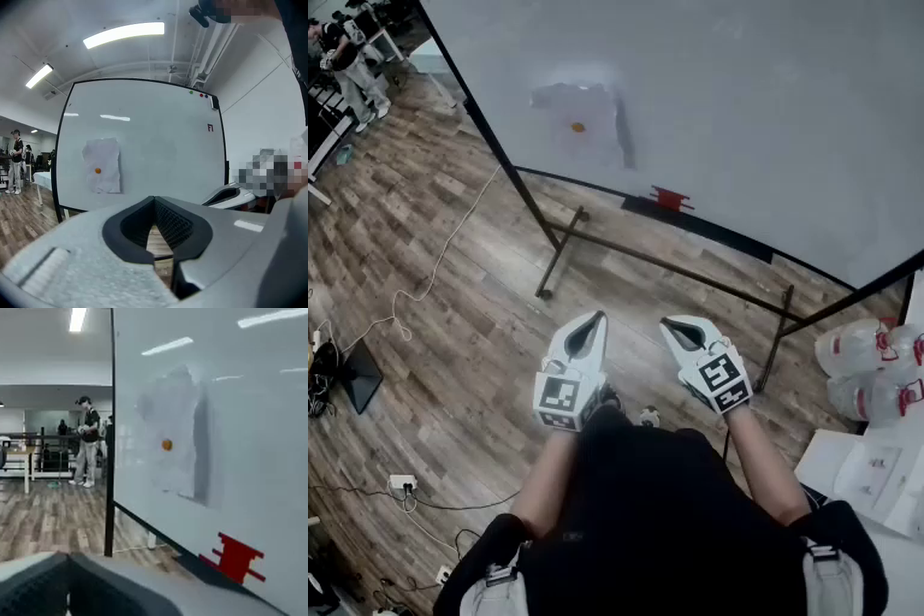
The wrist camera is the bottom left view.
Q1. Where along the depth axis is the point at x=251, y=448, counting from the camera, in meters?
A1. The point at x=251, y=448 sits about 0.408 meters away.

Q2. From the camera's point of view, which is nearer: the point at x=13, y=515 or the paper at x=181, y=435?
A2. Closer: the paper at x=181, y=435

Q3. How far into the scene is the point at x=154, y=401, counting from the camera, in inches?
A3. Depth: 23.0 inches.

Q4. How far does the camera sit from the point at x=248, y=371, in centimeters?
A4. Maybe 39.5 centimeters.

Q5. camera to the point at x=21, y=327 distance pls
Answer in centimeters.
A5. It's about 334.8 centimeters away.

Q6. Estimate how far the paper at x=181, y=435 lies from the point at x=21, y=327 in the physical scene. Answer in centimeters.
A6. Around 492.2 centimeters.

